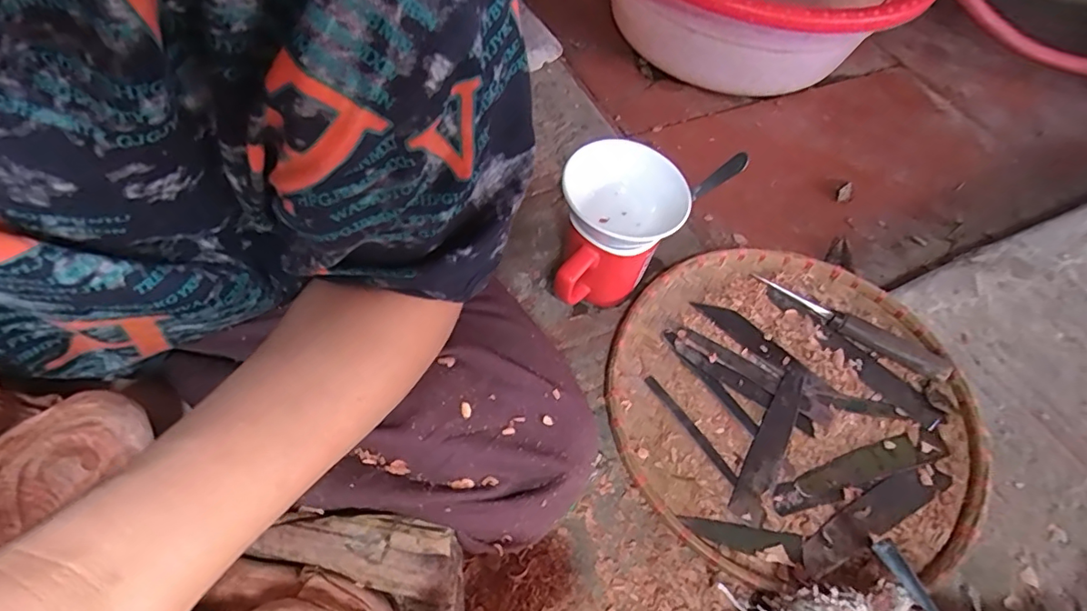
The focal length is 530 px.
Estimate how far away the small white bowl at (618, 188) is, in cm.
42.5
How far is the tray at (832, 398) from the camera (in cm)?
43.7
